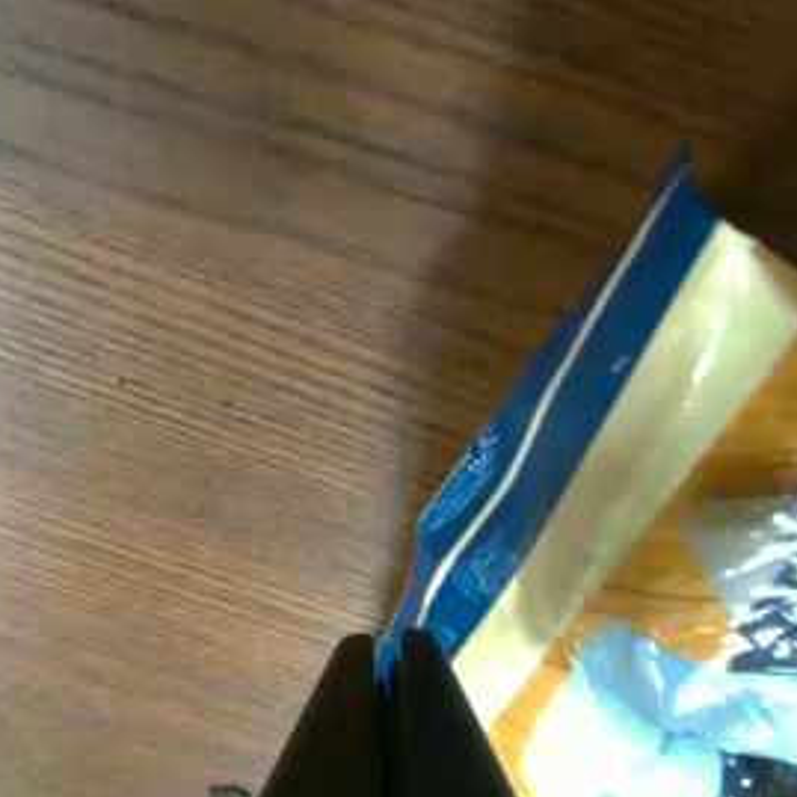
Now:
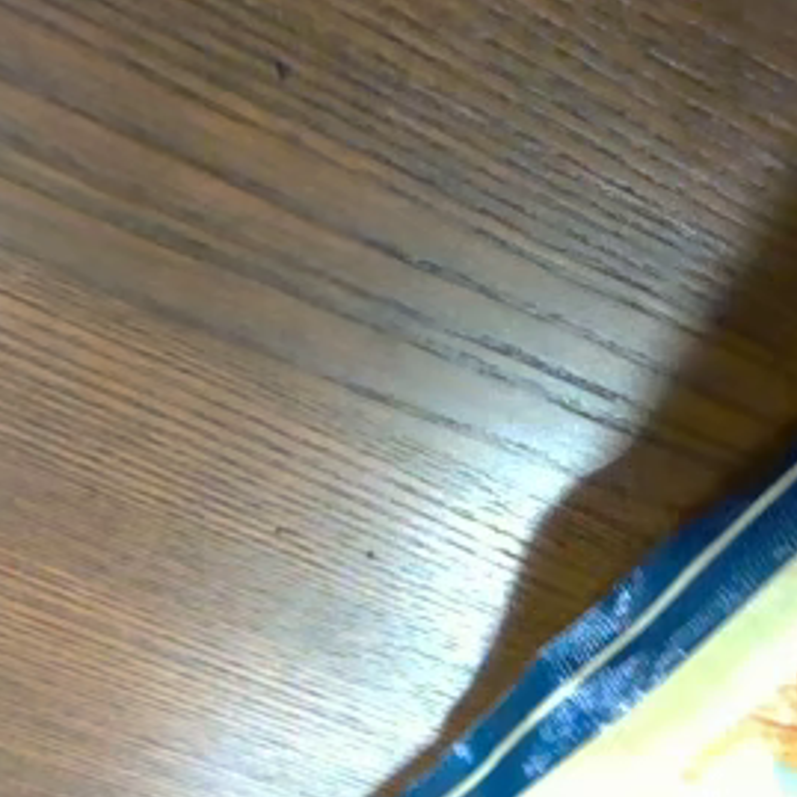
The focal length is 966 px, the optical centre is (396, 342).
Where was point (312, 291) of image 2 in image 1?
[65, 80]
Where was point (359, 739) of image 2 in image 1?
[286, 629]
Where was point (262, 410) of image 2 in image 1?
[59, 236]
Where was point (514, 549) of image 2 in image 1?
[384, 383]
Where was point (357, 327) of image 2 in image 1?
[125, 118]
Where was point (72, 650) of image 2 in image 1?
out of view
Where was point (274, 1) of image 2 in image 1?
out of view
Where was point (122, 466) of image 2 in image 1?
out of view
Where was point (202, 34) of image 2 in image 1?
out of view
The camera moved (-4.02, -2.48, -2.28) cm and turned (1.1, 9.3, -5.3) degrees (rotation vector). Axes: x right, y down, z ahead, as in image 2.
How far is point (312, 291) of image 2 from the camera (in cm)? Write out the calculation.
In image 1: (65, 80)
Lens distortion: small
Corrected for the turn = (65, 80) rotated by (-1.1, -9.3, 5.3) degrees = (-92, 43)
Parallax in x = -92 - 312 = -404 px
Pixels from centre = -92 - 396 = -488 px
Depth = (focal length * move right - pixels from centre * move ahead) / parallax = (966 * (-4.02) - (-488) * (-2.28)) / (-404) = (-3883.32 - 1112.64) / (-404) = -4995.96 / (-404) = 12.4 cm
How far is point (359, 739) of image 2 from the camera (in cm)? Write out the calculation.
In image 1: (286, 629)
Lens distortion: small
Corrected for the turn = (286, 629) rotated by (-1.1, -9.3, 5.3) degrees = (93, 640)
Parallax in x = 93 - 359 = -266 px
Pixels from centre = 93 - 396 = -303 px
Depth = (focal length * move right - pixels from centre * move ahead) / parallax = (966 * (-4.02) - (-303) * (-2.28)) / (-266) = (-3883.32 - 690.84) / (-266) = -4574.16 / (-266) = 17.2 cm
